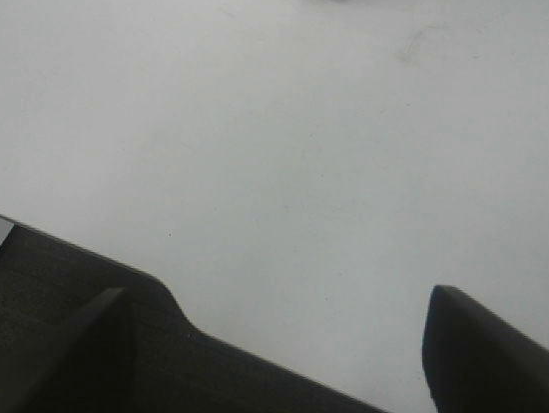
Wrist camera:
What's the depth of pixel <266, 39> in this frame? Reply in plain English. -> About 484 millimeters from the camera.
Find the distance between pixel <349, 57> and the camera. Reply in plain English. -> 472 millimeters.
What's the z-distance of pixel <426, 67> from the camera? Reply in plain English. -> Around 464 millimeters.
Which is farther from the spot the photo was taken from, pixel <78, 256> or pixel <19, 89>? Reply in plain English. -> My answer is pixel <19, 89>.
